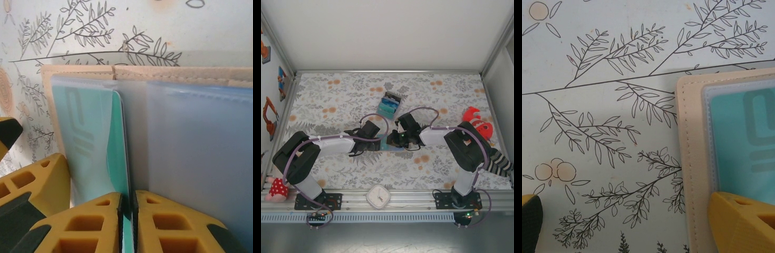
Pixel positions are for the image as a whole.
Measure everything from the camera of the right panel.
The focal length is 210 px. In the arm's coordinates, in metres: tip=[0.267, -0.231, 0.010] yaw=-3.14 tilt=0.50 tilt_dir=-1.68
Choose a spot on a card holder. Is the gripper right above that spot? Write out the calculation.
Card holder: at (688, 158)
Where the gripper would land: (624, 201)
Offset right in the picture ≈ 0.031 m
Offset up in the picture ≈ 0.020 m
Picture right, in the arm's axes = (cos(yaw), sin(yaw)) = (cos(-3.14), sin(-3.14)) = (-1.000, -0.002)
Picture up, in the arm's axes = (-sin(yaw), cos(yaw)) = (0.002, -1.000)
Move = offset right * picture right + offset up * picture up = 0.031 * (-1.000, -0.002) + 0.020 * (0.002, -1.000) = (-0.031, -0.020) m
New position = tip + move = (0.267, -0.231) + (-0.031, -0.020) = (0.236, -0.251) m
Distance to move = sqrt((-0.031)^2 + (-0.020)^2) = 0.037 m
Lined up (within 0.02 m)? 0.037 >= 0.02, so no
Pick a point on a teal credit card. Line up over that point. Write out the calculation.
Teal credit card: at (754, 131)
Where the gripper would land: (624, 201)
Offset right in the picture ≈ 0.060 m
Offset up in the picture ≈ 0.032 m
Picture right, in the arm's axes = (cos(yaw), sin(yaw)) = (cos(-3.14), sin(-3.14)) = (-1.000, -0.002)
Picture up, in the arm's axes = (-sin(yaw), cos(yaw)) = (0.002, -1.000)
Move = offset right * picture right + offset up * picture up = 0.060 * (-1.000, -0.002) + 0.032 * (0.002, -1.000) = (-0.060, -0.032) m
New position = tip + move = (0.267, -0.231) + (-0.060, -0.032) = (0.207, -0.263) m
Distance to move = sqrt((-0.060)^2 + (-0.032)^2) = 0.068 m
Lined up to begin with (within 0.02 m)? 0.068 >= 0.02, so no
